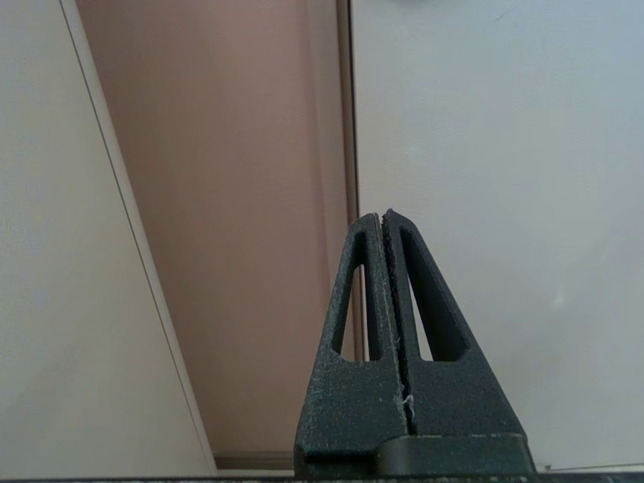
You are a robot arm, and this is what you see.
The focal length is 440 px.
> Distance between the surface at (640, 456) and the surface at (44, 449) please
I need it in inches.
Around 36.2 in
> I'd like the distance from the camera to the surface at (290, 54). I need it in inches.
Around 20.3 in
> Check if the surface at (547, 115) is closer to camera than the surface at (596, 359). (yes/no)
Yes
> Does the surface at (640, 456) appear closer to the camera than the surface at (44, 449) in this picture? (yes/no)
No
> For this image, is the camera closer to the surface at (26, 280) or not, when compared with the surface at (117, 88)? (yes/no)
Yes
